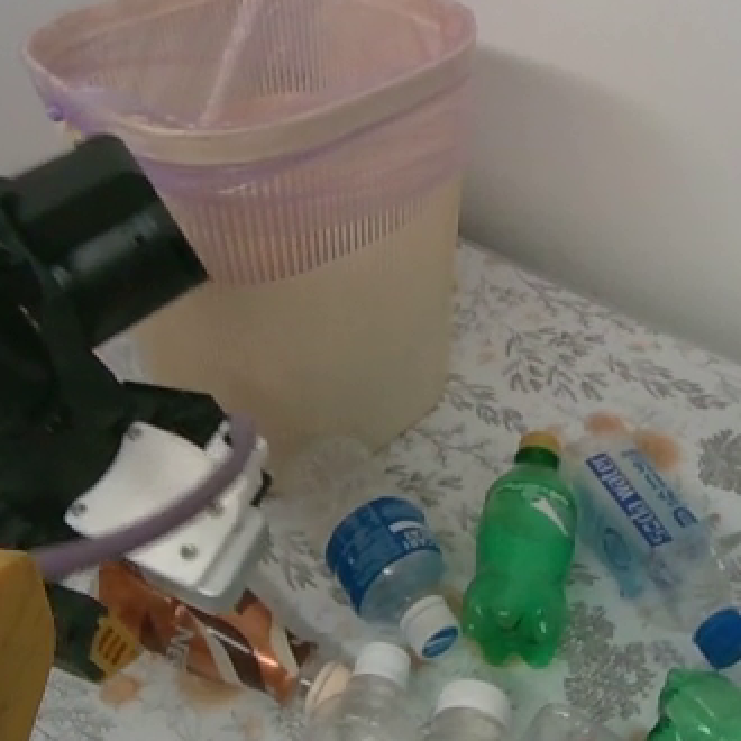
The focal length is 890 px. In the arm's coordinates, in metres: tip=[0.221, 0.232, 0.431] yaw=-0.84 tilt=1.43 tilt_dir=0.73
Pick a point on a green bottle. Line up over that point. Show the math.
Green bottle: at (517, 611)
Where the gripper would land: below the picture
Gap right in the picture: about 0.037 m
Gap up in the picture: about 0.245 m
Picture right, in the arm's axes = (cos(yaw), sin(yaw)) = (cos(-0.84), sin(-0.84)) = (0.667, -0.745)
Picture up, in the arm's axes = (-sin(yaw), cos(yaw)) = (0.745, 0.667)
Move = gap right * picture right + gap up * picture up = 0.037 * (0.667, -0.745) + 0.245 * (0.745, 0.667) = (0.207, 0.136) m
Target = tip + move = (0.221, 0.232) + (0.207, 0.136) = (0.428, 0.368) m
Distance to move = sqrt(0.207^2 + 0.136^2) = 0.248 m
Lined up already (within 0.02 m)? 0.248 >= 0.02, so no
